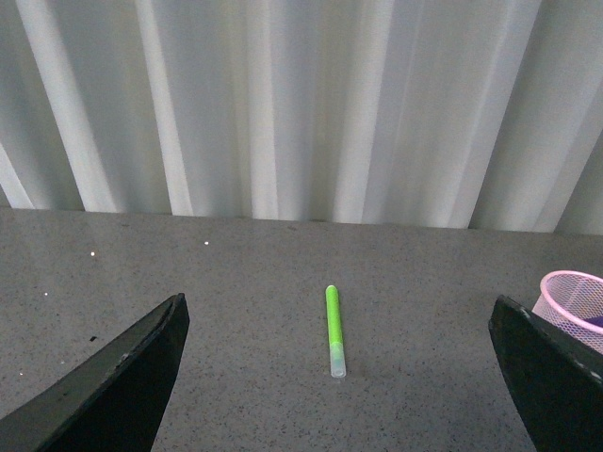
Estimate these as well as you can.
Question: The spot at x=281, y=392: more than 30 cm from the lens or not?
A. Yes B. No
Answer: A. Yes

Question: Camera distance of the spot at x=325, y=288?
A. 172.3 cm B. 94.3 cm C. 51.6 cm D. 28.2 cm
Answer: C. 51.6 cm

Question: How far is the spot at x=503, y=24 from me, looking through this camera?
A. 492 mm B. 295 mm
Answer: A. 492 mm

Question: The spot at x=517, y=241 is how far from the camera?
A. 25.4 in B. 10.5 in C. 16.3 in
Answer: A. 25.4 in

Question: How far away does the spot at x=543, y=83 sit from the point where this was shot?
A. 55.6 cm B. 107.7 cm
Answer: A. 55.6 cm

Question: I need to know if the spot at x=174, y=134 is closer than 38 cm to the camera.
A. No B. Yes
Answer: A. No

